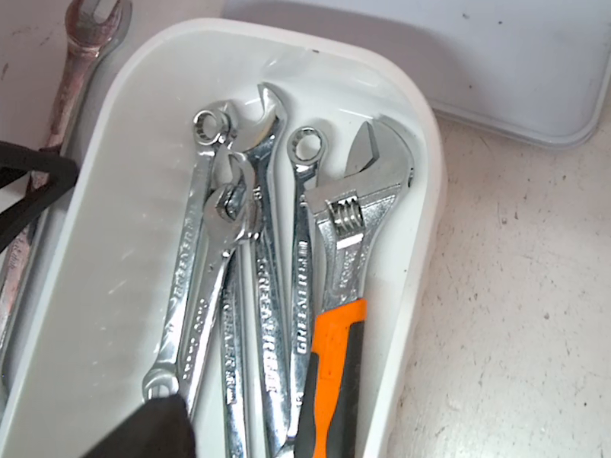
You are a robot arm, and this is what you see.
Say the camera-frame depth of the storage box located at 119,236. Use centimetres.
30.3 centimetres.

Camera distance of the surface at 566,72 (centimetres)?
20.1 centimetres.

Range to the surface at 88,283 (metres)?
0.295 metres.

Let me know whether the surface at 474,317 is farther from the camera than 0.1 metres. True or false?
True.

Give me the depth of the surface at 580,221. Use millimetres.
223 millimetres.

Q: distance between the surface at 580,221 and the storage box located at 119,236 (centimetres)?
23.3 centimetres.

